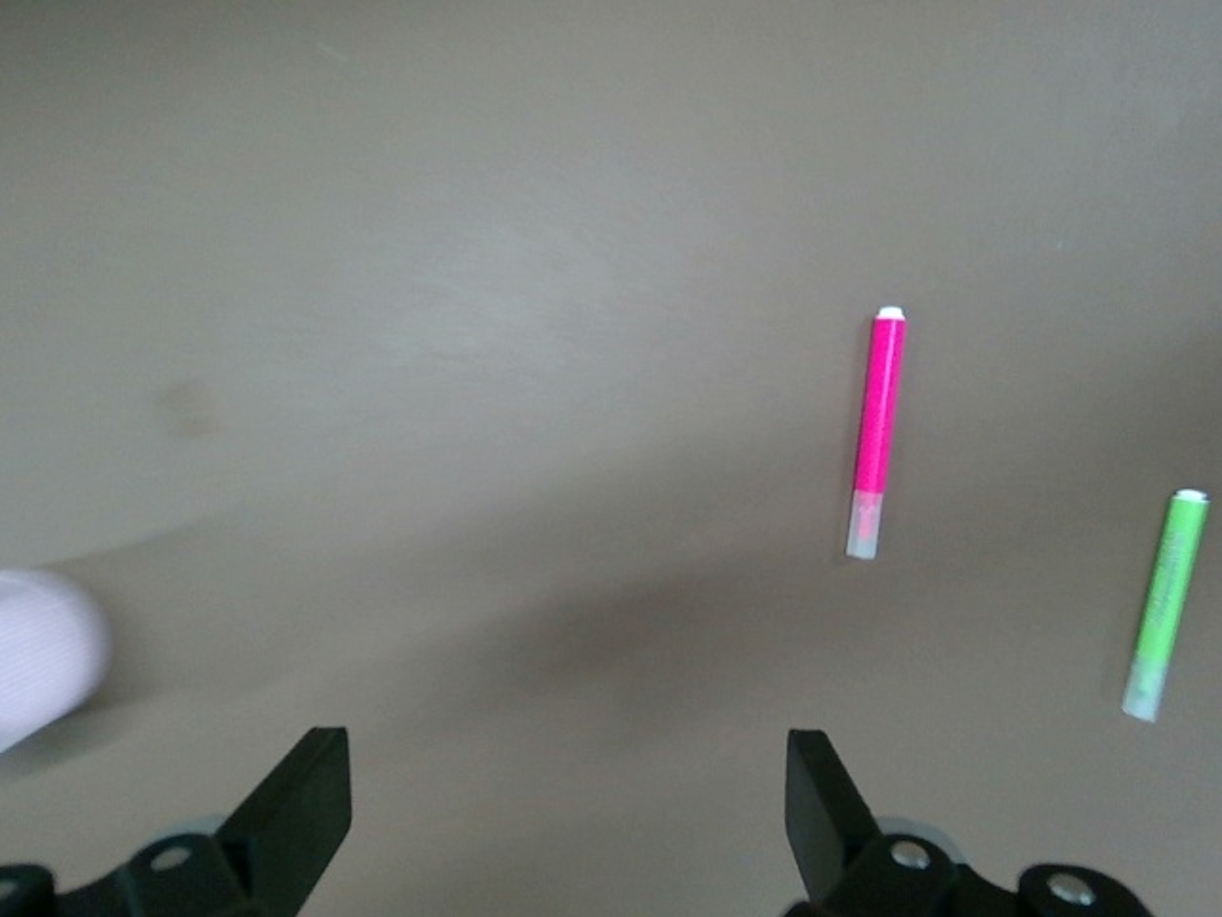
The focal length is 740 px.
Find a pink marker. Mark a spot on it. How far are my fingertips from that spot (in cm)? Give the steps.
Where the fingertips would meet: at (570, 746), depth ≈ 16.4 cm
Pink marker: at (888, 323), depth ≈ 37.4 cm
Forward = object depth - fingertip depth = 37.4 - 16.4 = 21.0 cm
Right of the fingertips ≈ 14.8 cm
Down from the fingertips ≈ -13.5 cm
Straight-line distance = sqrt(forward^2 + right^2 + down^2) = sqrt(21.0^2 + 14.8^2 + (-13.5)^2) = 29.0 cm
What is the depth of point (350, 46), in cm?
34.2
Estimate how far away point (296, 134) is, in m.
0.346
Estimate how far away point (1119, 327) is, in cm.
38.9
